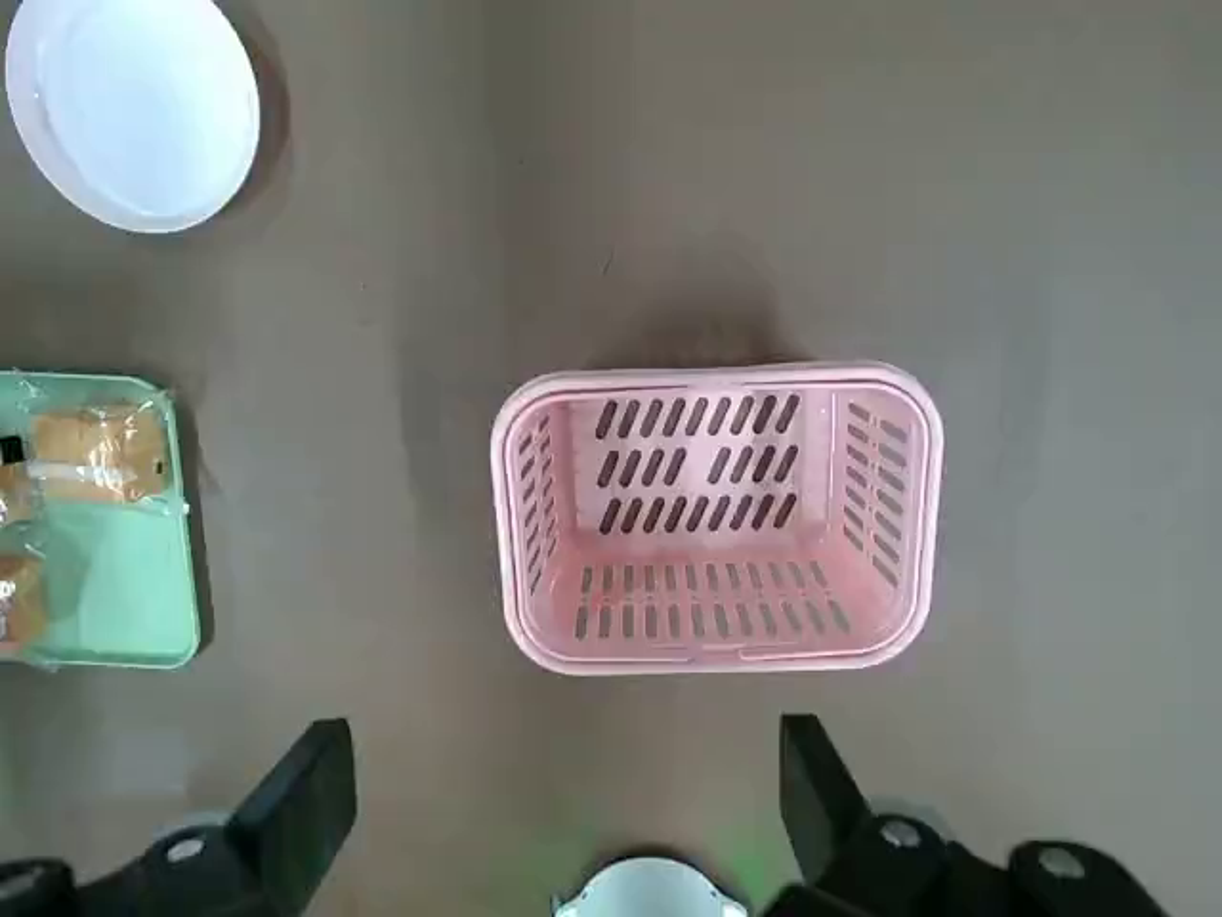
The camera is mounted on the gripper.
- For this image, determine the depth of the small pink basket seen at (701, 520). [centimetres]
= 61.9
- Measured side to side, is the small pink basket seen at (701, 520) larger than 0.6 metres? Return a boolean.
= false
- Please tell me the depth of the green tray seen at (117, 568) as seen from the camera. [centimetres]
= 64.7
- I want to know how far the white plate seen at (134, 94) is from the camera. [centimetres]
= 54.4
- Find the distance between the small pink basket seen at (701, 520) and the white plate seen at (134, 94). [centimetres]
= 54.1
